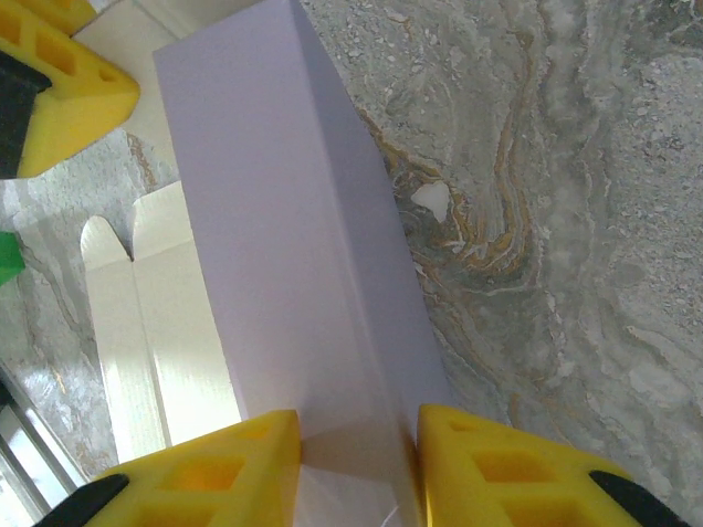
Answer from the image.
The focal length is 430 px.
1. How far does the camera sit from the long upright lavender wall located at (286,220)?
97 mm
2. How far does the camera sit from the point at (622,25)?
201 mm
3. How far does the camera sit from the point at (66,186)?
314 mm
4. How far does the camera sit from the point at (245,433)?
79 mm
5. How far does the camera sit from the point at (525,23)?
215 mm
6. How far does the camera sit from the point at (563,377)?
203 mm
